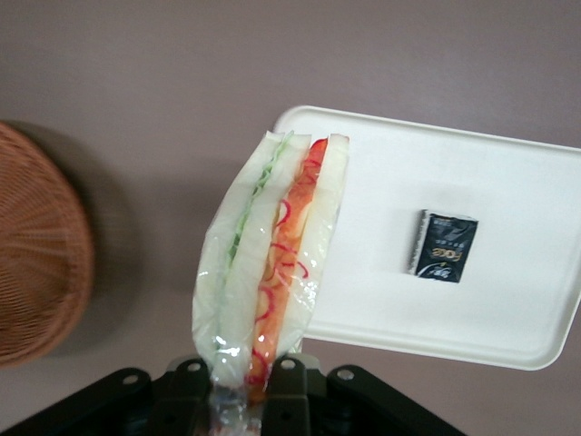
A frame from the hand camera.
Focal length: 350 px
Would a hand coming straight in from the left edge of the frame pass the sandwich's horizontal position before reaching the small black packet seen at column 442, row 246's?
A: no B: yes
B

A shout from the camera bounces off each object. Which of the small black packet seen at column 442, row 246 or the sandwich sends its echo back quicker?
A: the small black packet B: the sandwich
B

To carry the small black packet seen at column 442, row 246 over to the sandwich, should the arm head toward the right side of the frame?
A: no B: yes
A

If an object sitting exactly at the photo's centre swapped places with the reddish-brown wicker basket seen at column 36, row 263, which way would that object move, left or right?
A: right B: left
B

